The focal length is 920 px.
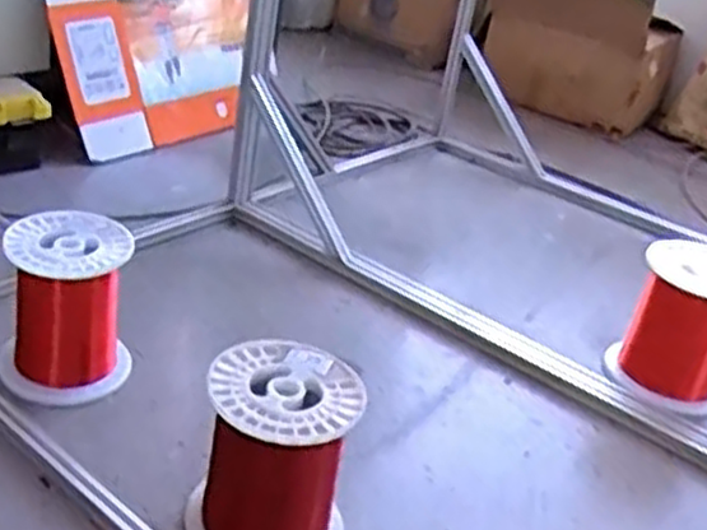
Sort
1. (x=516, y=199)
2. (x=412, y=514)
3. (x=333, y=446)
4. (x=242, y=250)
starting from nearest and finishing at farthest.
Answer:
(x=333, y=446)
(x=412, y=514)
(x=242, y=250)
(x=516, y=199)

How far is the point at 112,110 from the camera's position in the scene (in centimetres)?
215.4

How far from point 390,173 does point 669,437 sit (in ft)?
3.398

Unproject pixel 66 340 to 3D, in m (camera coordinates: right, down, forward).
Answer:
(-0.427, 0.114, 1.339)

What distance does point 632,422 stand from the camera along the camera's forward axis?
5.214 ft

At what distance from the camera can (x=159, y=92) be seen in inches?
90.42

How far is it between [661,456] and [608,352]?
265 millimetres

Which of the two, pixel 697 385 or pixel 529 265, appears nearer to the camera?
pixel 697 385

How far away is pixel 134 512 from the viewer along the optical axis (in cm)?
119.0

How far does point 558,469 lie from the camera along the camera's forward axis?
4.796 feet

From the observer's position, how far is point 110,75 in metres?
2.142

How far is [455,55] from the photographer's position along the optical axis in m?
2.452

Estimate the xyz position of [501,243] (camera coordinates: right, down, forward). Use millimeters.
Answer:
(330, -49, 2147)

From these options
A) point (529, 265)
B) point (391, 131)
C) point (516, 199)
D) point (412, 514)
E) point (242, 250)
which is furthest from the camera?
point (391, 131)

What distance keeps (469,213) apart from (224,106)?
687 mm

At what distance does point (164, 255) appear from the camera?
5.980ft

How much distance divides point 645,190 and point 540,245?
465 millimetres

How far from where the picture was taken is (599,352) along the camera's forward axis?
1.777 meters

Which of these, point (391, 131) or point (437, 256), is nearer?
point (437, 256)

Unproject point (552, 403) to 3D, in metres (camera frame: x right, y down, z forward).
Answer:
(0.326, 0.229, 1.599)

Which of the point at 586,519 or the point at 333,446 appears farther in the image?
the point at 586,519

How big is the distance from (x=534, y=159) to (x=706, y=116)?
2.131 feet

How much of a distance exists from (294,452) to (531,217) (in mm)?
1310
